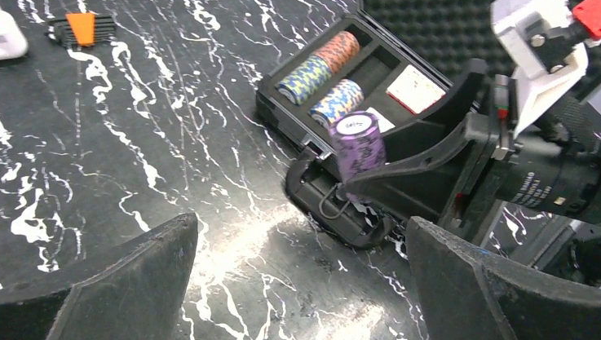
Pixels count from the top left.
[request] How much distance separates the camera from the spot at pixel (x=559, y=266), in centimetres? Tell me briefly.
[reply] Somewhere near 47.8 centimeters.
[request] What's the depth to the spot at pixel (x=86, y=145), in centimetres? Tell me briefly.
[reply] It's 40.0 centimeters away.
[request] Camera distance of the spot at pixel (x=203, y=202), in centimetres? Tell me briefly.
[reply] It's 40.5 centimeters away.
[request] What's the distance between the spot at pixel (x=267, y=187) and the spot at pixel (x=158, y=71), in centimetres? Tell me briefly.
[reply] About 21.0 centimeters apart.
